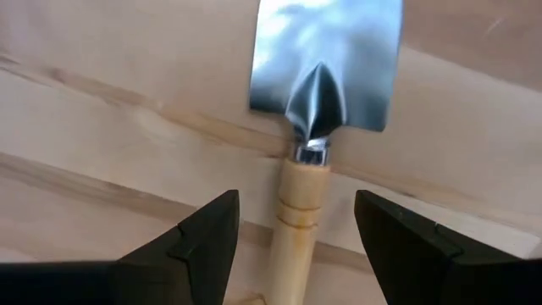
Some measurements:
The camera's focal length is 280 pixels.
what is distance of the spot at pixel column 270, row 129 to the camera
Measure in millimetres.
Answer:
Its depth is about 114 mm.
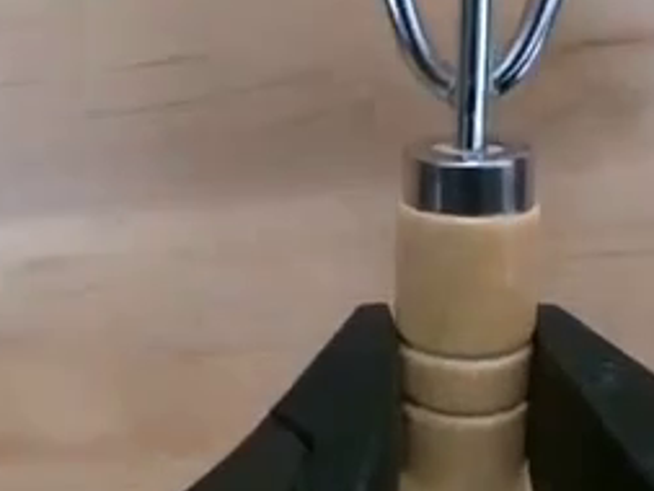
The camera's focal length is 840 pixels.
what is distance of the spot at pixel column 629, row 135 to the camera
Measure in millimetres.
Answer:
Its depth is about 130 mm.
